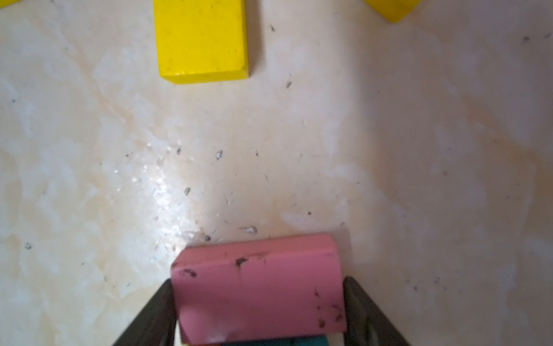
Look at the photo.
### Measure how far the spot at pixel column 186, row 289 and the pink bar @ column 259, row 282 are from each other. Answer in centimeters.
I'd say 2.6 cm.

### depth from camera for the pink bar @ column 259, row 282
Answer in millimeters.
It's roughly 89 mm from the lens.

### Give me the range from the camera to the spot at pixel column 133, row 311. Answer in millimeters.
105 mm from the camera.

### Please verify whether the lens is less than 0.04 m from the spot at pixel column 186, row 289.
No

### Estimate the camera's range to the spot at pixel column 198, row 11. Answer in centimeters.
The camera is 7.9 cm from the spot at pixel column 198, row 11.

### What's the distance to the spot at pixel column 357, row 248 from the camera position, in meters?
0.106 m.

